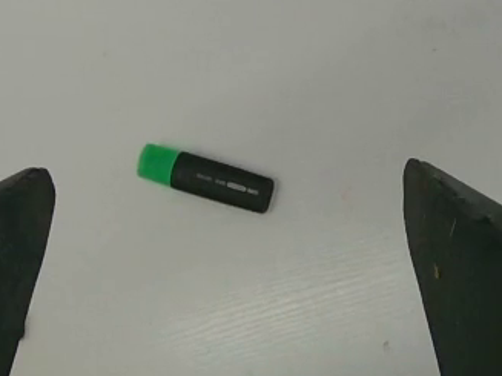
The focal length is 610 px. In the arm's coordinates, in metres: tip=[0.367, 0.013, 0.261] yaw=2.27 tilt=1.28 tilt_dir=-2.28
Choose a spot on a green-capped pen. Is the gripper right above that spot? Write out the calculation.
Green-capped pen: pixel (206, 175)
Spot straight below the gripper: (438, 262)
Offset right in the image ≈ -0.143 m
Offset up in the image ≈ 0.065 m
Image right, in the arm's axes = (cos(yaw), sin(yaw)) = (cos(2.27), sin(2.27)) = (-0.644, 0.765)
Image up, in the arm's axes = (-sin(yaw), cos(yaw)) = (-0.765, -0.644)
Move = offset right × image right + offset up × image up = -0.143 × (-0.644, 0.765) + 0.065 × (-0.765, -0.644) = (0.042, -0.151) m
Goal = tip + move = (0.367, 0.013) + (0.042, -0.151) = (0.409, -0.138) m
Length of the move = √(0.042² + (-0.151)²) = 0.157 m
Lined up (within 0.02 m)? 0.157 ≥ 0.02, so no
